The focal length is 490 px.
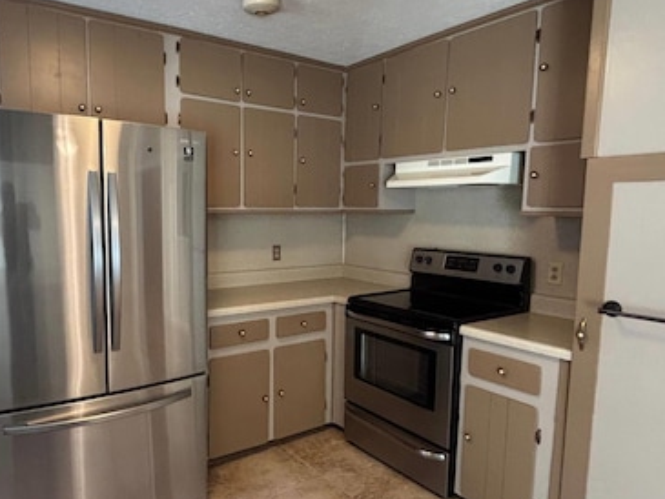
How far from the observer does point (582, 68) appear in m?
2.26

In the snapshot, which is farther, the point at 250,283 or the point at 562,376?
the point at 250,283

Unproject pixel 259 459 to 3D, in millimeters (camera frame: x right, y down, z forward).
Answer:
(-445, 1250, 2833)

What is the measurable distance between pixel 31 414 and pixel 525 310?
95.7 inches

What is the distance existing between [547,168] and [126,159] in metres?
1.88

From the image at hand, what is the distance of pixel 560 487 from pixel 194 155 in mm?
2095

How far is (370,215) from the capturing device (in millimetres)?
3713

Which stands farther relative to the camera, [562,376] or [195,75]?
[195,75]

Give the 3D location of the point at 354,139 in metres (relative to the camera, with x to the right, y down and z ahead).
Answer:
(0.13, -0.75, 3.42)

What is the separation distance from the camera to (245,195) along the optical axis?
9.96 ft

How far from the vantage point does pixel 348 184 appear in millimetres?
3474

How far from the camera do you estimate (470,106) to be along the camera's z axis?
2.69 metres

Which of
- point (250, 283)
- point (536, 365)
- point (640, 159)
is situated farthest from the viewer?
point (250, 283)

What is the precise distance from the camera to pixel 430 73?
9.49 feet

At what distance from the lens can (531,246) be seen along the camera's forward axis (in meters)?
2.80

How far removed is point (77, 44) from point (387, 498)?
2.77 metres

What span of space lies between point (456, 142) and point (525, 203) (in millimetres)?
539

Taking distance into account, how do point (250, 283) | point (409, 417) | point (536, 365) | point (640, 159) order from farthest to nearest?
point (250, 283), point (409, 417), point (536, 365), point (640, 159)

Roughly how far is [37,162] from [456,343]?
6.51ft

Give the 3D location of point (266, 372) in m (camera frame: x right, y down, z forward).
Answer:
(-0.40, 0.73, 2.86)

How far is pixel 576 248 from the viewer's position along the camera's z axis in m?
2.62

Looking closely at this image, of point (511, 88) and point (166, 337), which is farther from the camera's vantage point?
point (511, 88)

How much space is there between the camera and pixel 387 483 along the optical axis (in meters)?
2.64
